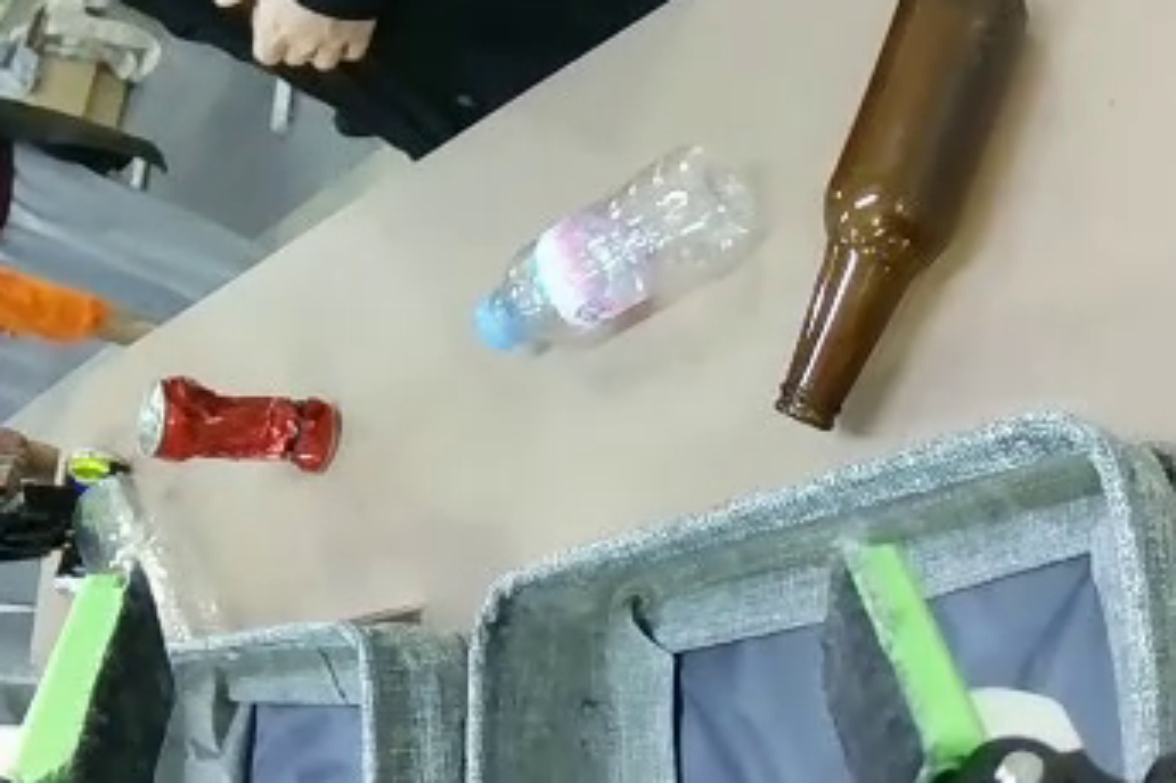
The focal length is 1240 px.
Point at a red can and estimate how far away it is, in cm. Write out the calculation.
Position in the image: (237, 418)
Edge pixels: (141, 416), (339, 430)
Apparent span = √((339 − 141)² + (430 − 416)²) = 198 px
True span ≈ 13.3 cm
Distance = focal length × true span ÷ apparent span = 1240 × 13.3 ÷ 198 = 83.3 cm
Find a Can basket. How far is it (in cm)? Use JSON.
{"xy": [1075, 449], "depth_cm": 33.6}
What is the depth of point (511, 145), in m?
0.772
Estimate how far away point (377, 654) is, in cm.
56.3
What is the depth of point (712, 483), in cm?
55.5
